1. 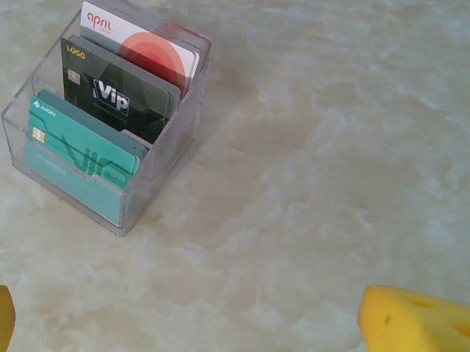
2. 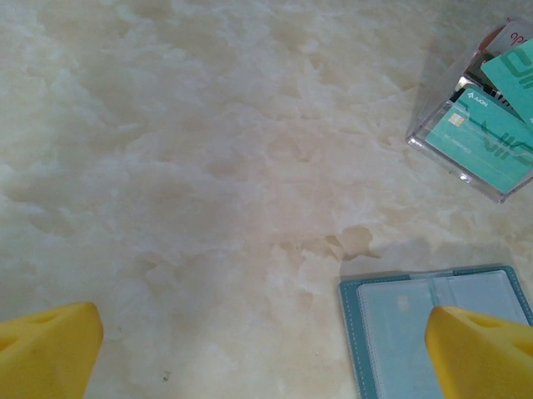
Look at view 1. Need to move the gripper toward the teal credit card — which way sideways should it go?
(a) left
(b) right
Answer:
a
